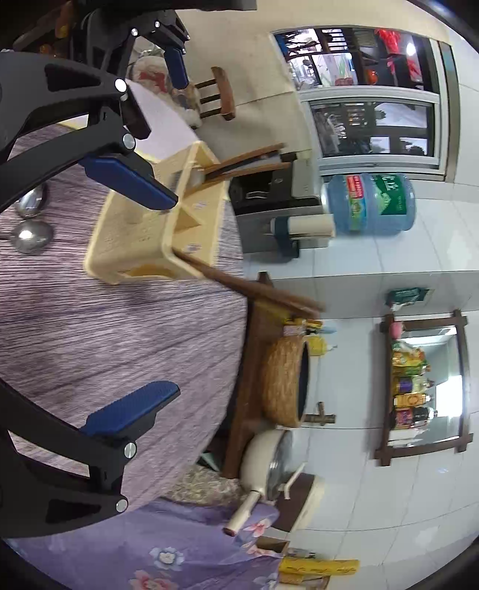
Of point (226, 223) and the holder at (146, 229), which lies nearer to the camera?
holder at (146, 229)
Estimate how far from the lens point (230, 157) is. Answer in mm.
968
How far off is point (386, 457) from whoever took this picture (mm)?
657
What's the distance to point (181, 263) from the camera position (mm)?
180
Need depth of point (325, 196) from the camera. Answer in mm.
825
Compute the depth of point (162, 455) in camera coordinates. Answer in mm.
315
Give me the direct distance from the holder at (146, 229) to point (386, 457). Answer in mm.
1185
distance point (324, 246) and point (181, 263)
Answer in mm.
900
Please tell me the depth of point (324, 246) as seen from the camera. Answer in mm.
951
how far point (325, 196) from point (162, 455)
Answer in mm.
991
